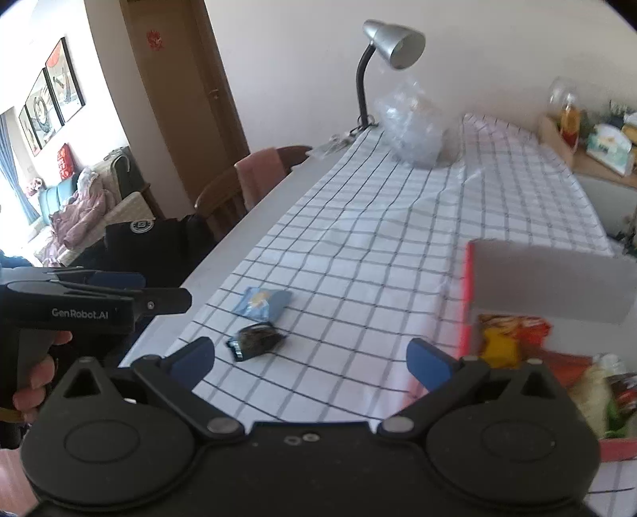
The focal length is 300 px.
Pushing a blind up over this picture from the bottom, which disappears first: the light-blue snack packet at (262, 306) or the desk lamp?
The light-blue snack packet.

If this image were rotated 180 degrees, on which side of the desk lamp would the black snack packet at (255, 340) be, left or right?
Right.

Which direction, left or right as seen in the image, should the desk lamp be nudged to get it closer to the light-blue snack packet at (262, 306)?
Left.

